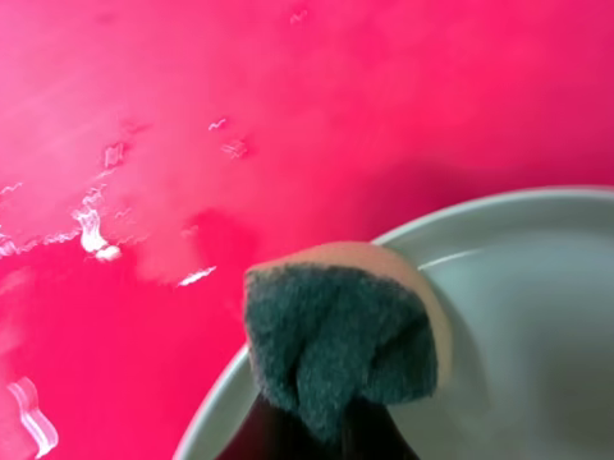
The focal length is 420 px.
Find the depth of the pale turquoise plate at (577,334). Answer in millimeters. Roughly 110mm.
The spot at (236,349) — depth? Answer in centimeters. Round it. Roughly 11cm.
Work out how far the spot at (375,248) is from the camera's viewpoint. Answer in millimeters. Roughly 107mm.
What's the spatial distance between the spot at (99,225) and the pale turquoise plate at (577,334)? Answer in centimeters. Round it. Roughly 13cm.
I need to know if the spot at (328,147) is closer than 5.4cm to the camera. No.
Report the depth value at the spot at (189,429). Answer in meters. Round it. Roughly 0.11m.
